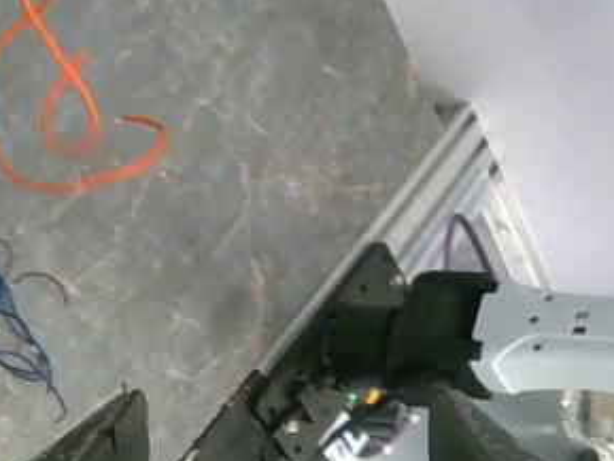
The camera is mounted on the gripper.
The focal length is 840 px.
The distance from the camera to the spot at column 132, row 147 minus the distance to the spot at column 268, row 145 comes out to -0.092 m.
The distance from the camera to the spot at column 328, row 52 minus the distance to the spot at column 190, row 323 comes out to 0.134 m.
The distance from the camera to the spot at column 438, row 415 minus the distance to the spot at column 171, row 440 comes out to -0.400 m.
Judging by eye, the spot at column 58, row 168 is 0.497 m from the camera.
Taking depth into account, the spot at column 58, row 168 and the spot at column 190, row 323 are 0.135 m apart.
